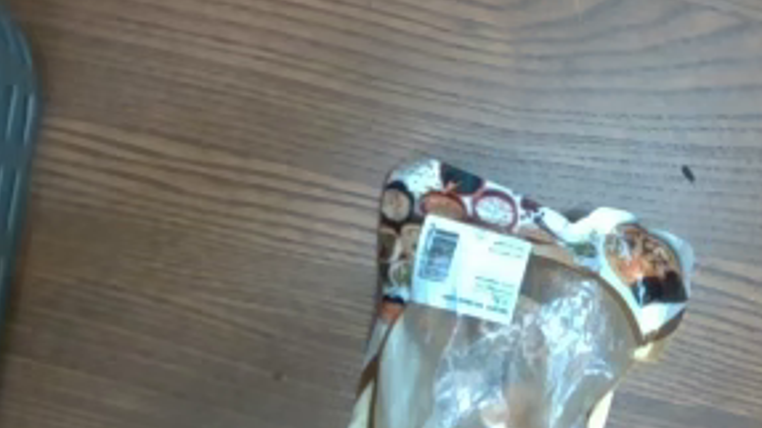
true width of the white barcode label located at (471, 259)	2 inches.
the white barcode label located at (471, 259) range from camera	15 inches.
